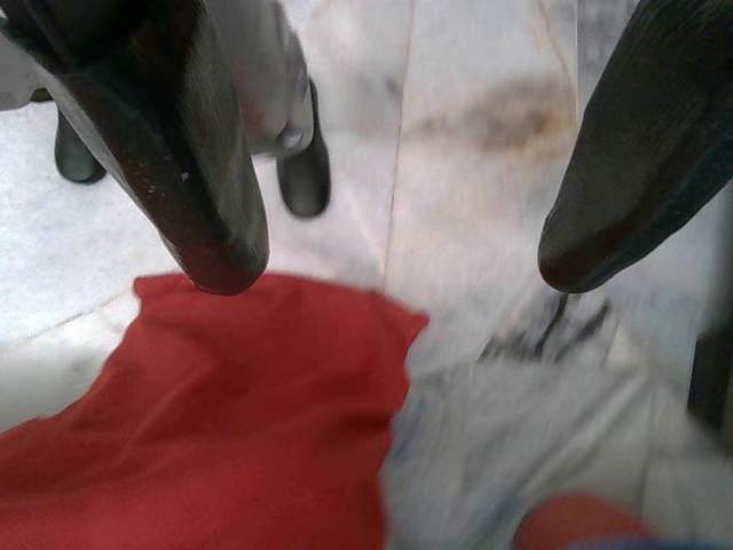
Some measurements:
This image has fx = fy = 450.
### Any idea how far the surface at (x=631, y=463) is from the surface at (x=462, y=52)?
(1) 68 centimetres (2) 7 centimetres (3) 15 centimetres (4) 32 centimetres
1

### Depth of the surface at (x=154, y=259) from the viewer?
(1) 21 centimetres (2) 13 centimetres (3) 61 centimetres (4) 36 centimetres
3

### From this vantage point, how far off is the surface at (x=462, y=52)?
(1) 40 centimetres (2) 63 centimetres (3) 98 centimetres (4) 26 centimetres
2

